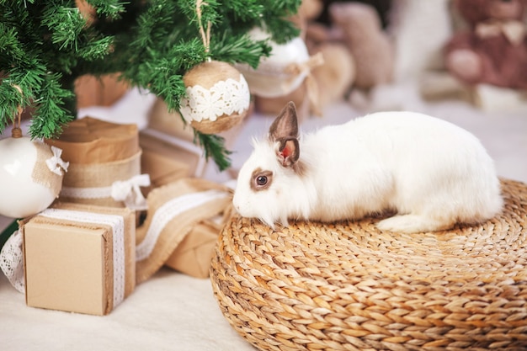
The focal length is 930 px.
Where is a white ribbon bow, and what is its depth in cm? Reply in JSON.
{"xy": [131, 191], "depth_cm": 108.8}
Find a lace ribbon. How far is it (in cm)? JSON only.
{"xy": [115, 240], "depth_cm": 99.4}
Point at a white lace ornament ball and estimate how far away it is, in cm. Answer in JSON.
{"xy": [215, 97], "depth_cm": 99.0}
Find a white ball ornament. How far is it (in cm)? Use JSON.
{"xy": [279, 67], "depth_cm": 113.7}
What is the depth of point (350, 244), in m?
0.944
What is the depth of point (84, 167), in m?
1.053
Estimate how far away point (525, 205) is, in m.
1.036
